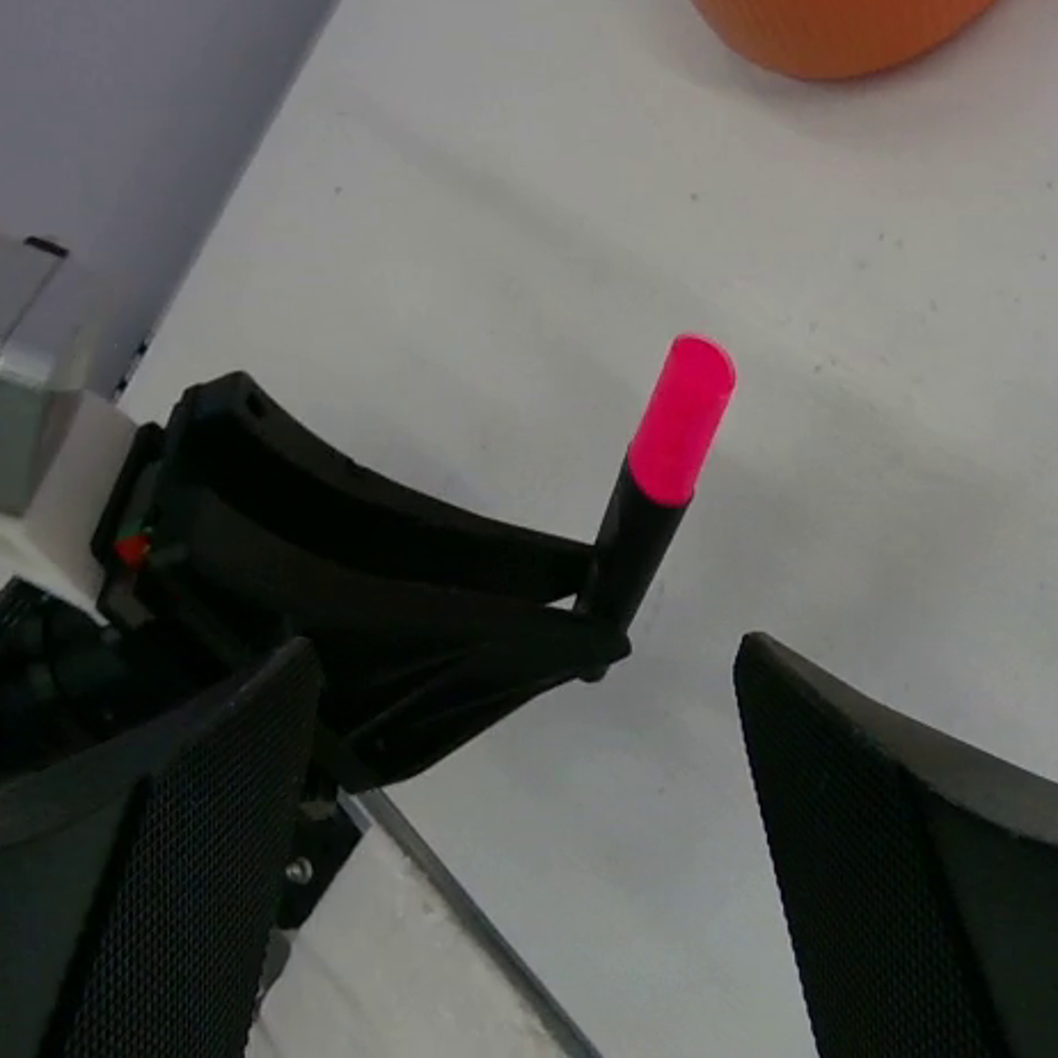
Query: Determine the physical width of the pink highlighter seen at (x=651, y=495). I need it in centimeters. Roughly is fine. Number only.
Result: 2
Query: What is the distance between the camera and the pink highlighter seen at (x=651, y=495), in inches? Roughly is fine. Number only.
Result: 8
